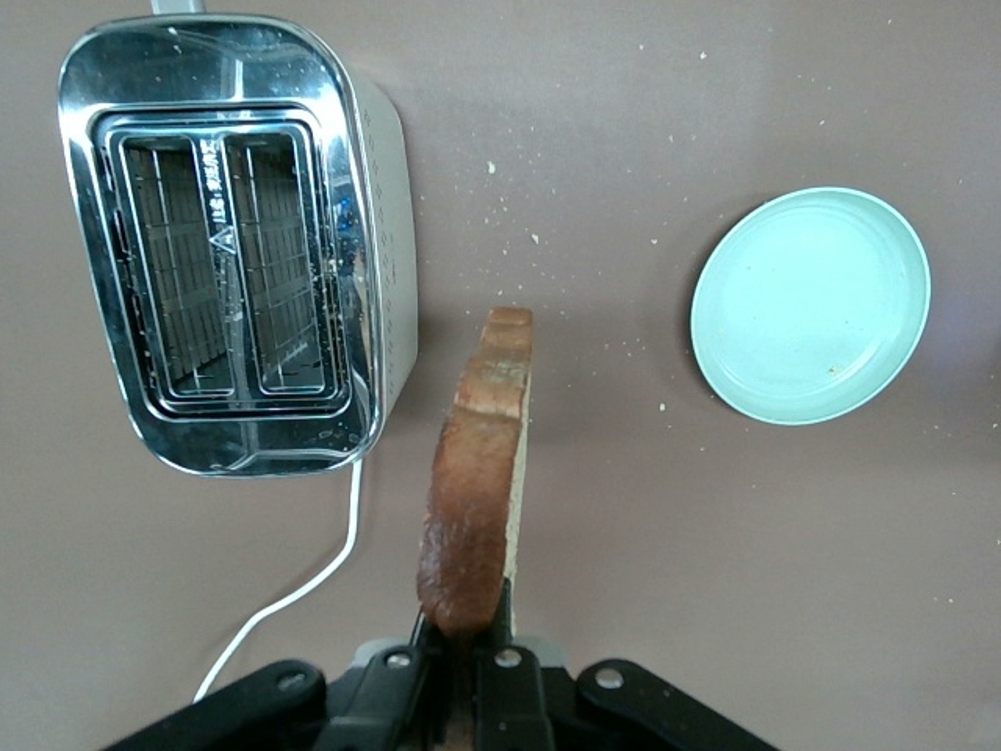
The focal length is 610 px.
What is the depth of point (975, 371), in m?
0.540
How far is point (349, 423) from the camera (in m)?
0.351
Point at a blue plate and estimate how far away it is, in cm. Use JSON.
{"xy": [815, 290], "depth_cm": 51.2}
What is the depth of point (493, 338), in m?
0.177
